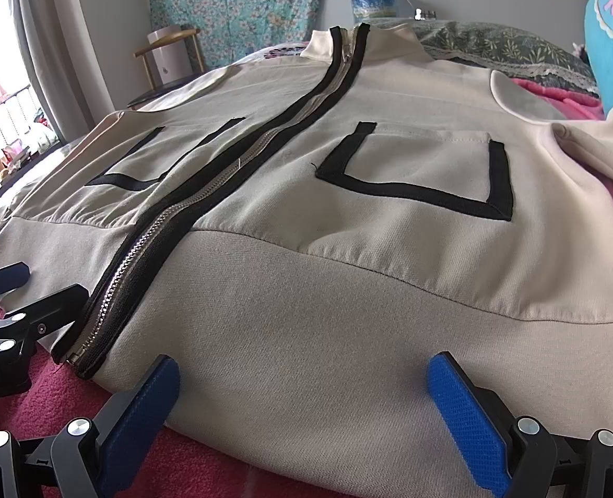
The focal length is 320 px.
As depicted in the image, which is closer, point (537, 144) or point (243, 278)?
point (243, 278)

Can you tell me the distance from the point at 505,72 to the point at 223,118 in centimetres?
44.2

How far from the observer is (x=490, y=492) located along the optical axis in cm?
6.8

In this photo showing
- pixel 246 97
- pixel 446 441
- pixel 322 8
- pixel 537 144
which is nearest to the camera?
pixel 446 441

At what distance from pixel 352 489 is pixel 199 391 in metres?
0.064

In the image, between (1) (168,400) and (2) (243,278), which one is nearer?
(1) (168,400)

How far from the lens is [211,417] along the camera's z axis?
0.098 meters

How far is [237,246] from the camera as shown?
0.453ft

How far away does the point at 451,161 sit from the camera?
19.3 cm

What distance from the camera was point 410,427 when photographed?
0.295 feet

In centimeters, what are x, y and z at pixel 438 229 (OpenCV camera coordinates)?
(6.2, -1.0, 14.3)

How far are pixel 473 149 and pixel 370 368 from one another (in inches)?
7.27

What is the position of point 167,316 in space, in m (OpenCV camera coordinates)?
(-0.056, 0.026, 0.119)

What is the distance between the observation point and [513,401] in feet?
0.289

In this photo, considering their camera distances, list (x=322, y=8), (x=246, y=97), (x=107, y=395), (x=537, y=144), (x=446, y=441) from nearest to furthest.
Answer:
(x=446, y=441) < (x=107, y=395) < (x=537, y=144) < (x=246, y=97) < (x=322, y=8)

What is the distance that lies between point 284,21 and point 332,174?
6.476ft

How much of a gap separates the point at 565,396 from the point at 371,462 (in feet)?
0.260

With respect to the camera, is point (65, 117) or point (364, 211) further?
point (65, 117)

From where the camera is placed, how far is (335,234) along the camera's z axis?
14.3 cm

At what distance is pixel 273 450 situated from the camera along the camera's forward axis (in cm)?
8.9

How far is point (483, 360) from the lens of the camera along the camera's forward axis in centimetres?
10.2

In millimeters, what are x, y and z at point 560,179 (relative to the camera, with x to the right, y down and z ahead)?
(178, -53, 171)

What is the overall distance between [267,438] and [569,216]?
0.197 metres
